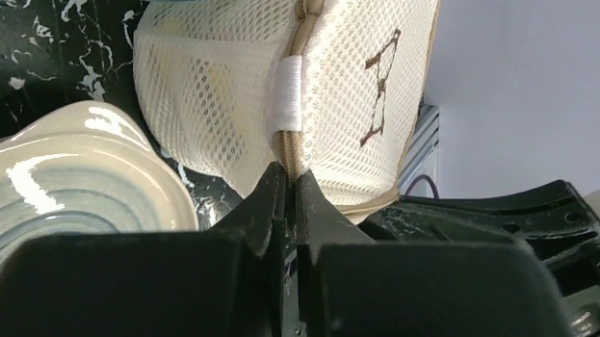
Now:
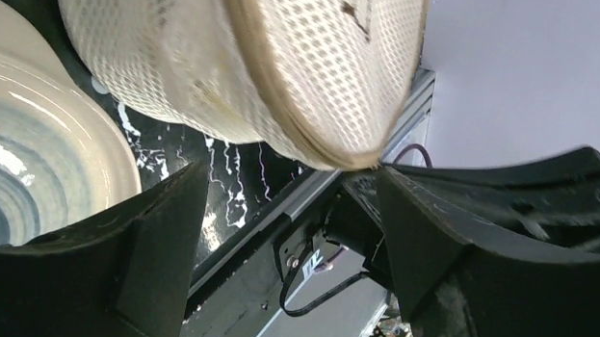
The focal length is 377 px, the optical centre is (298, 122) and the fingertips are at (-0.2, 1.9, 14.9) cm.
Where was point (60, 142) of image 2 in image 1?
[142, 197]
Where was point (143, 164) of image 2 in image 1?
[196, 209]
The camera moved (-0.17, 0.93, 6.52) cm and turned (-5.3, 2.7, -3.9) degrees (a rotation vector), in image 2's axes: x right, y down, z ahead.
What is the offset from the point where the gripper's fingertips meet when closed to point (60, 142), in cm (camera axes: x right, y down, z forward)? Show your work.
Match in image 1: (142, 197)
Lens distortion: small
Without the rotation = (142, 197) rotated by (5.3, -2.7, 3.9) degrees = (119, 151)
Parallax in x = 119 - 60 = 59 px
Pixels from centre = 119 - 298 = -179 px
Depth = (focal length * move right - pixels from centre * move ahead) / parallax = (377 * (-0.17) - (-179) * 6.52) / 59 = (-64.09 - (-1167.08)) / 59 = 1102.99 / 59 = 18.7 cm
Right of the camera = (x - centre x) * depth / focal length = (60 - 298) * 18.7 / 377 = -11.8 cm
Down from the camera = (y - centre y) * depth / focal length = (142 - 122) * 18.7 / 377 = 1.0 cm
Offset = (right, down, depth) - fingertips = (-11.8, 1.0, 18.7) - (-0.2, 1.9, 14.9) = (-11.6, -0.9, 3.8) cm
Would the fingertips close on that exact spot? no
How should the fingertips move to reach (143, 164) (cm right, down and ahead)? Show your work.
Match in image 1: (196, 209)
Lens distortion: small
Without the rotation = (196, 209) rotated by (5.3, -2.7, 3.9) degrees = (174, 166)
Parallax in x = 174 - 143 = 31 px
Pixels from centre = 174 - 298 = -124 px
Depth = (focal length * move right - pixels from centre * move ahead) / parallax = (377 * (-0.17) - (-124) * 6.52) / 31 = (-64.09 - (-808.48)) / 31 = 744.39 / 31 = 24.0 cm
Right of the camera = (x - centre x) * depth / focal length = (143 - 298) * 24.0 / 377 = -9.9 cm
Down from the camera = (y - centre y) * depth / focal length = (164 - 122) * 24.0 / 377 = 2.7 cm
Offset = (right, down, depth) - fingertips = (-9.9, 2.7, 24.0) - (-0.2, 1.9, 14.9) = (-9.7, 0.8, 9.1) cm
Would the fingertips close on that exact spot? no
